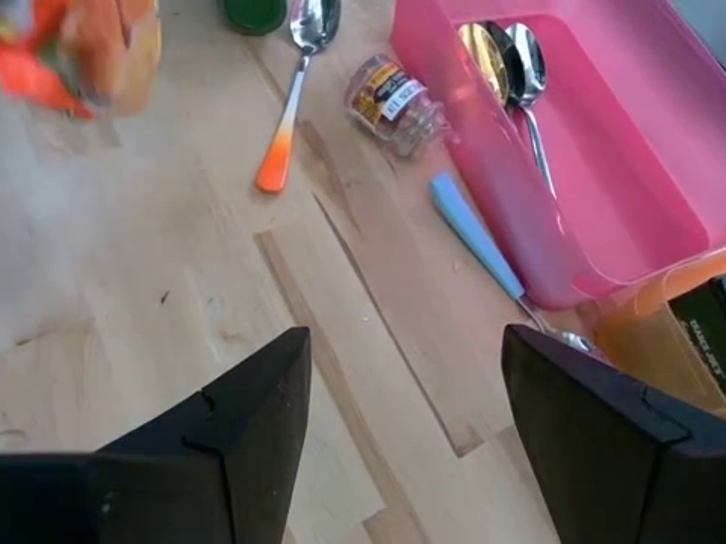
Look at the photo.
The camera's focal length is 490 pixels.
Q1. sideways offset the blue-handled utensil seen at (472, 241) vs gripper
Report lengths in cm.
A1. 5.0 cm right, roughly.

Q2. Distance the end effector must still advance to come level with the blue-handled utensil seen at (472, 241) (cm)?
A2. About 18.7 cm.

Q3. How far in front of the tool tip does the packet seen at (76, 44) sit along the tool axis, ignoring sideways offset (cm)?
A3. 6.1 cm more.

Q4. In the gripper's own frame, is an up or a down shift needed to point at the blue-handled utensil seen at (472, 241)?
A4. You'd move down.

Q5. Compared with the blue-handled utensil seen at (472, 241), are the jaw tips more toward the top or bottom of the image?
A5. The jaw tips are nearer the bottom of the image than the blue-handled utensil seen at (472, 241).

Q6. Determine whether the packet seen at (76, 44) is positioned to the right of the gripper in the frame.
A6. no

